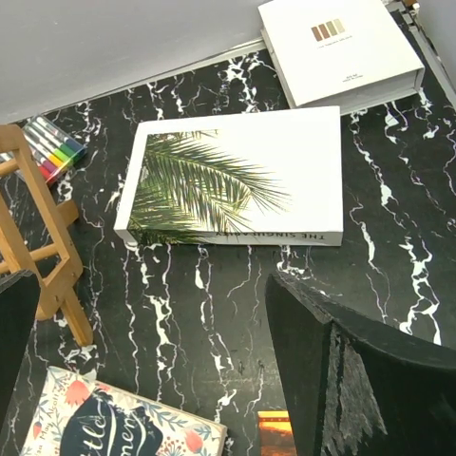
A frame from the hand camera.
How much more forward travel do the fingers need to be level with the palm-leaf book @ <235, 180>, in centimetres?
Approximately 28.9 cm
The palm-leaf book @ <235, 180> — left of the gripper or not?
Nope
